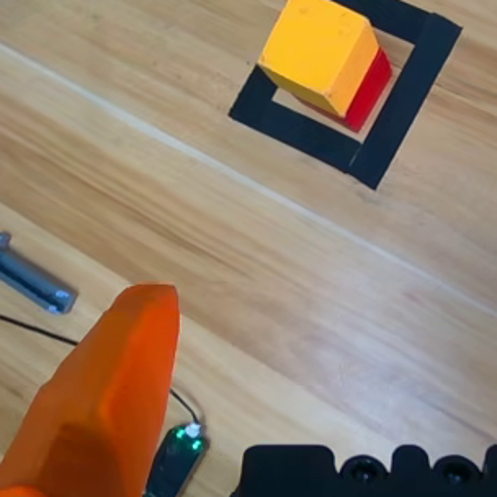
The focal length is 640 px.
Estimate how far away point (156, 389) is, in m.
0.13
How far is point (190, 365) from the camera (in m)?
0.39
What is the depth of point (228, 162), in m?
0.39
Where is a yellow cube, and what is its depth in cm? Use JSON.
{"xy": [321, 51], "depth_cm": 29.1}
